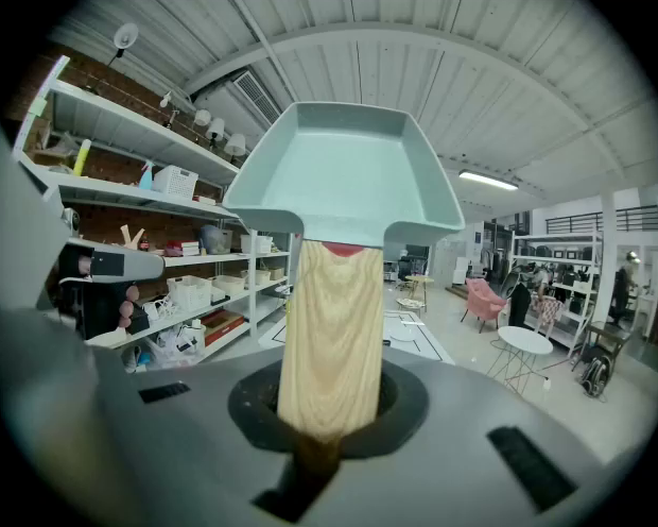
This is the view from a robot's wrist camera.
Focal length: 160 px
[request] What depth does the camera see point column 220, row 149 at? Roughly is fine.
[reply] Roughly 1.6 meters
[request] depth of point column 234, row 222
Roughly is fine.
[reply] Roughly 2.1 meters
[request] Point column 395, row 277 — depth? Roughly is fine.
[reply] Roughly 5.4 meters
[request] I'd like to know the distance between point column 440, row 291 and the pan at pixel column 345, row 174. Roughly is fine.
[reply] Roughly 6.1 meters
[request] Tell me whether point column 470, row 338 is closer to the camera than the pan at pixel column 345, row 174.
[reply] No
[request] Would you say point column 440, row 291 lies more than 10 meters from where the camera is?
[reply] No
